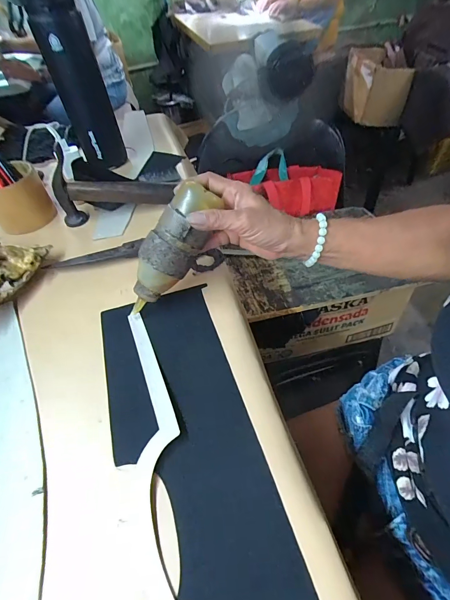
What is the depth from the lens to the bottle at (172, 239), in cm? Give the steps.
Edges: (211, 191), (131, 313)
True span across the view ≈ 14.7 cm
Apparent span = √((211 - 131)² + (313 - 191)²) = 146 px
Focal length ≈ 330 px
Distance = focal length · true span / apparent span = 330 · 14.7 / 146 = 33.2 cm
